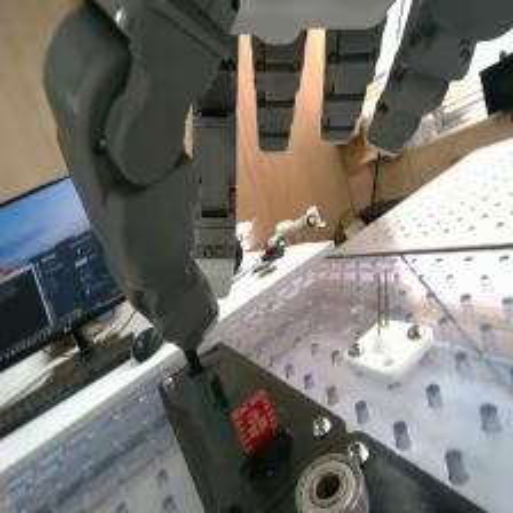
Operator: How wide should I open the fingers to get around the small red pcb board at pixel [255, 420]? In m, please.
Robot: About 0.019m.
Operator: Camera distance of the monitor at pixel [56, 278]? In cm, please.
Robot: The monitor at pixel [56, 278] sits about 88.1cm away.
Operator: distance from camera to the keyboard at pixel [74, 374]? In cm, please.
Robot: Roughly 77.2cm from the viewpoint.
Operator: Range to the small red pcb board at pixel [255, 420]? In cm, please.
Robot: Looks like 15.2cm.
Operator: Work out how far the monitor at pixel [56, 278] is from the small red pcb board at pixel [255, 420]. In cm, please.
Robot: That's roughly 92.8cm.
